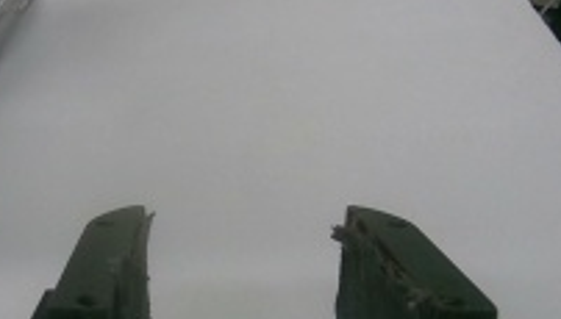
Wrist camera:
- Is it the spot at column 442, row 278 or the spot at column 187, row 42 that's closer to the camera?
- In the depth comparison of the spot at column 442, row 278 and the spot at column 187, row 42, the closer one is the spot at column 442, row 278.
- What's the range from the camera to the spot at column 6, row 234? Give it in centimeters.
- The distance from the camera to the spot at column 6, row 234 comes out to 21.1 cm.
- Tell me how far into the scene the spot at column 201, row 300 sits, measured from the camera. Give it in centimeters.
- Relative to the camera, the spot at column 201, row 300 sits at a depth of 19.1 cm.
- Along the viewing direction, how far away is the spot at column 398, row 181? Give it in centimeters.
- Seen from the camera, the spot at column 398, row 181 lies at a depth of 23.3 cm.
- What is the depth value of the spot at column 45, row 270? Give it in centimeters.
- The camera sees the spot at column 45, row 270 at a depth of 19.9 cm.
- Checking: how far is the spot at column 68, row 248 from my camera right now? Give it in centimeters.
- The z-distance from the camera to the spot at column 68, row 248 is 20.7 cm.
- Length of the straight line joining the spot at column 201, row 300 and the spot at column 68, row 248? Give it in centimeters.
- Between the spot at column 201, row 300 and the spot at column 68, row 248, the distance is 5.5 cm.
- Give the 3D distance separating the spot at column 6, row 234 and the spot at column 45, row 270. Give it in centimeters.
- Between the spot at column 6, row 234 and the spot at column 45, row 270, the distance is 2.6 cm.
